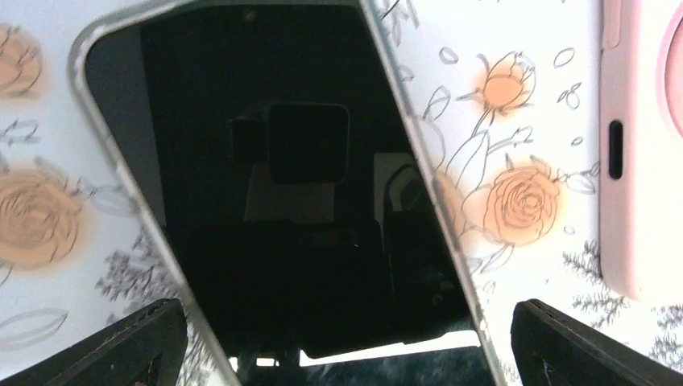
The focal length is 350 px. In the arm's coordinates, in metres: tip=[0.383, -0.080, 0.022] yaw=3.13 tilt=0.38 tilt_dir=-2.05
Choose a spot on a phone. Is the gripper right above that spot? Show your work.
Phone: pixel (641, 82)
Where the gripper would land: (346, 310)
Gap right in the image ≈ 0.091 m
Gap up in the image ≈ 0.065 m
Image right, in the arm's axes = (cos(yaw), sin(yaw)) = (cos(3.13), sin(3.13)) = (-1.000, 0.012)
Image up, in the arm's axes = (-sin(yaw), cos(yaw)) = (-0.012, -1.000)
Move = gap right × image right + gap up × image up = 0.091 × (-1.000, 0.012) + 0.065 × (-0.012, -1.000) = (-0.092, -0.064) m
Target = tip + move = (0.383, -0.080) + (-0.092, -0.064) = (0.291, -0.144) m
Length of the move = √((-0.092)² + (-0.064)²) = 0.112 m
Lined up (within 0.02 m)? 0.112 ≥ 0.02, so no
